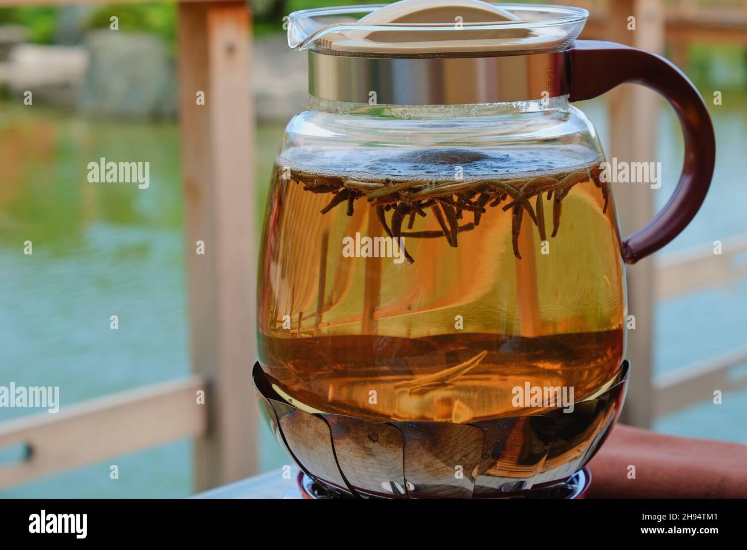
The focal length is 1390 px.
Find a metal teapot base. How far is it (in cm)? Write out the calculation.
Position in the image: (555, 491)
Endpoints: (299, 488), (586, 488)
Size in the image = 586 - 299 = 287 px
Real size ≈ 11.3 cm
Distance = focal length * real size / size in the image = 1390 * 11.3 / 287 = 54.7 cm
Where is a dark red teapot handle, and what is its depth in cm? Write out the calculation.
Position in the image: (691, 115)
Endpoints: (613, 42), (689, 221)
Size in the image = sqrt((689 - 613)^2 + (221 - 42)^2) = 194 px
Real size ≈ 7.3 cm
Distance = focal length * real size / size in the image = 1390 * 7.3 / 194 = 52.3 cm
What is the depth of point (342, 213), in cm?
49.5
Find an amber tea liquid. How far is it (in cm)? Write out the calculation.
Position in the image: (449, 290)
Endpoints: (258, 295), (622, 271)
Size in the image = sqrt((622 - 258)^2 + (295 - 271)^2) = 365 px
Real size ≈ 12.9 cm
Distance = focal length * real size / size in the image = 1390 * 12.9 / 365 = 49.1 cm
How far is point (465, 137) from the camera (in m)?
0.502
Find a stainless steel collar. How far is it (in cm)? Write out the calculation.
Position in the image: (436, 79)
Endpoints: (308, 79), (566, 79)
Size in the image = 566 - 308 = 258 px
Real size ≈ 9.1 cm
Distance = focal length * real size / size in the image = 1390 * 9.1 / 258 = 49.0 cm
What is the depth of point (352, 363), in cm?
49.3
